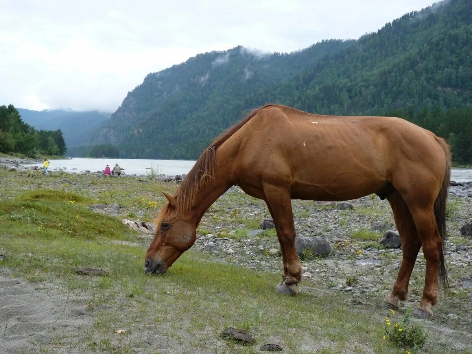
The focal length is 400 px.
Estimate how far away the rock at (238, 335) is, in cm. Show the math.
Edges: (223, 331), (254, 340)
Actual span ≈ 32.4 cm
Apparent span = √((254 - 223)² + (340 - 331)²) = 32 px
Distance from the camera = focal length · actual span / apparent span = 400 · 32.4 / 32 = 405.0 cm
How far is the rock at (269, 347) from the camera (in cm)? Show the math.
Edges: (260, 347), (282, 347)
Actual span ≈ 20.6 cm
Apparent span = 282 - 260 = 22 px
Distance from the camera = focal length · actual span / apparent span = 400 · 20.6 / 22 = 374.5 cm
